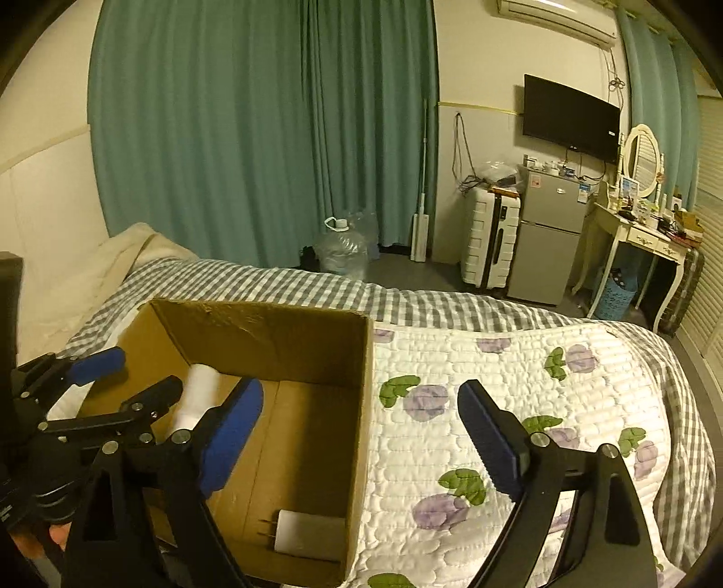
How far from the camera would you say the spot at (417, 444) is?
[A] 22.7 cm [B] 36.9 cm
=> A
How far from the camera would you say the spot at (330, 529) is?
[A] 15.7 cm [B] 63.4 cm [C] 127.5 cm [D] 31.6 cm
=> A
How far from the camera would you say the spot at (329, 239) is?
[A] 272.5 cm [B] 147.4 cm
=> B
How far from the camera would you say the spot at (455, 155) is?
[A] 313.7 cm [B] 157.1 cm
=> B
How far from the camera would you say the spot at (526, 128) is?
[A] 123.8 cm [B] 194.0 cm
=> A
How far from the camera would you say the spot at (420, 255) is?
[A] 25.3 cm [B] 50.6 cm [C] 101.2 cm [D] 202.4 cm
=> D
